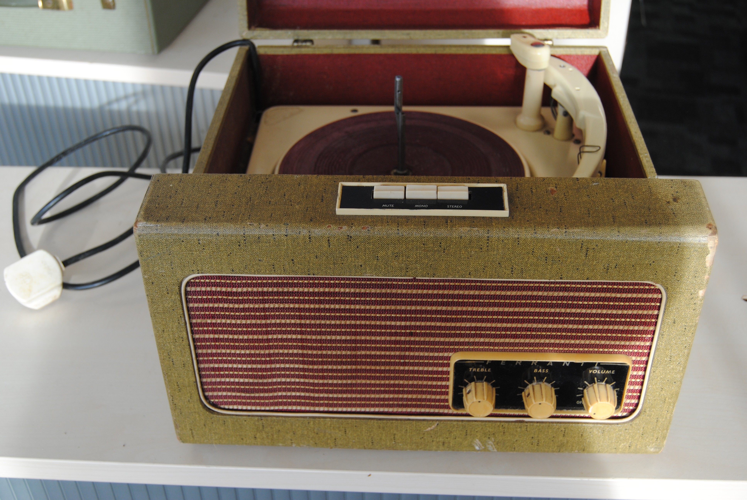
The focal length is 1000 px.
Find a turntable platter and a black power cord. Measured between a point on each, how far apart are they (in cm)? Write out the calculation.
Turntable platter: at (421, 149), depth ≈ 94.2 cm
Black power cord: at (120, 174), depth ≈ 107.7 cm
Offset in the image plane ≈ 31.8 cm
Depth offset = 107.7 - 94.2 = 13.5 cm
Straight-line distance = √(offset in the image plane² + depth offset²) = √(31.8² + 13.5²) = 34.5 cm
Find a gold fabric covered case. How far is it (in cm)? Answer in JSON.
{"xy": [426, 250], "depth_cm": 70.3}
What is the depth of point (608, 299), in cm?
72.7
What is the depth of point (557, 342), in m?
0.748
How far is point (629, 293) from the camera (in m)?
0.722
